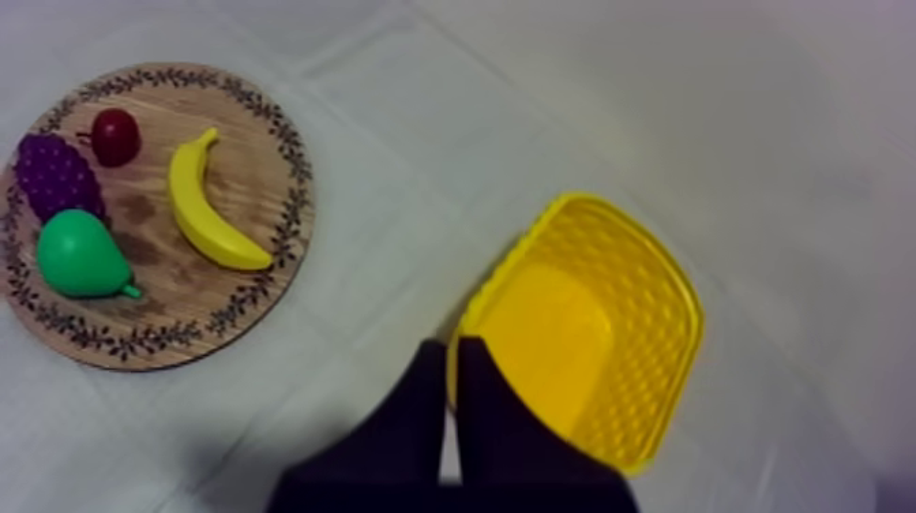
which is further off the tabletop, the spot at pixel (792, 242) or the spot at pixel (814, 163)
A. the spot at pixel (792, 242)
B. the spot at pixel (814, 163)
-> B
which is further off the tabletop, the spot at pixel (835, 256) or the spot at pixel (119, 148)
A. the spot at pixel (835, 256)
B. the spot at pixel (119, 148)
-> A
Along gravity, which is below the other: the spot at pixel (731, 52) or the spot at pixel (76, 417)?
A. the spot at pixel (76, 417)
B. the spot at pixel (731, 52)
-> A
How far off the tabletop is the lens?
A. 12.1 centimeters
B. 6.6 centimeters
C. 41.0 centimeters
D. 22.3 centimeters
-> C
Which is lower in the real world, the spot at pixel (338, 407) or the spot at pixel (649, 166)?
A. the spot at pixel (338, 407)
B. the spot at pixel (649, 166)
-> A
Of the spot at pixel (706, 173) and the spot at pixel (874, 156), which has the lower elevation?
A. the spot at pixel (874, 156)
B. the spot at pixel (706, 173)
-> B
